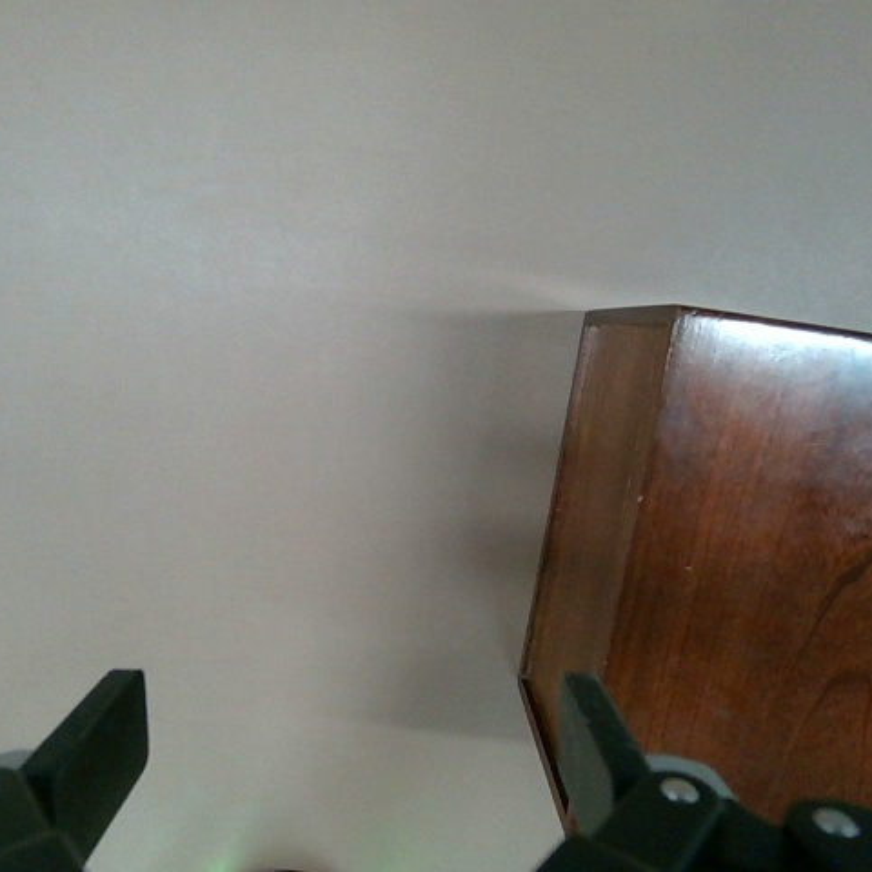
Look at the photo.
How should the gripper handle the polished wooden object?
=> Grip it gently by its sides so the glossy finish doesn't get scratched.
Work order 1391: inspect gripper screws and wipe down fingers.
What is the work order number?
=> Work order 1391
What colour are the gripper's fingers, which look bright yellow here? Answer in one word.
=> Black
Need the left-right offset of the box at (772, 547) wrt the fingertips. Answer in a sentence.
=> I need to move sideways to line up with the box at (772, 547), and the move is 23.5 cm right.
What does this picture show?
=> A glossy brown wooden box-like object sits on the right against a plain pale surface, with dark gripper fingers at the bottom corners.
